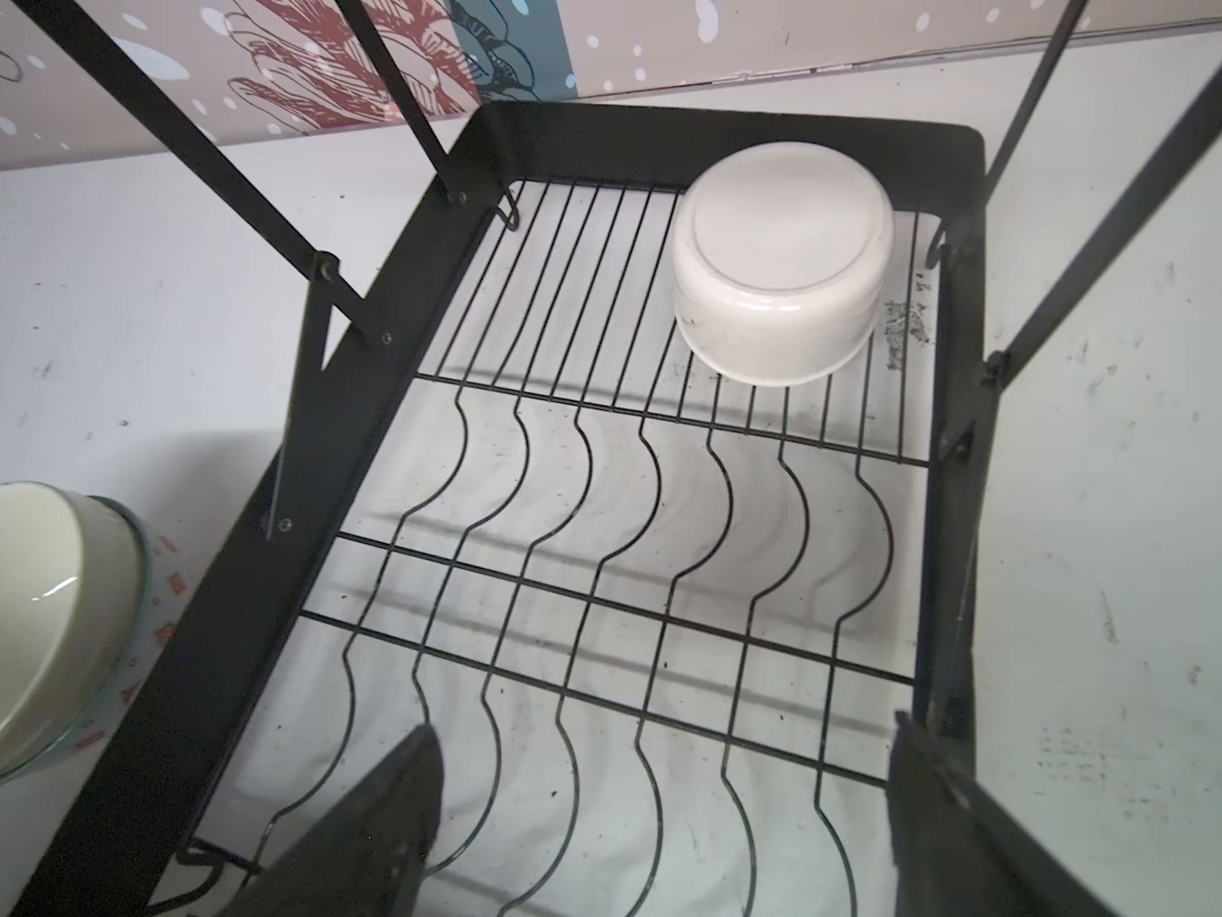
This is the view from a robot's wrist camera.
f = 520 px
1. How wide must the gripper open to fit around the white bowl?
about 96 mm
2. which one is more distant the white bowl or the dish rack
the dish rack
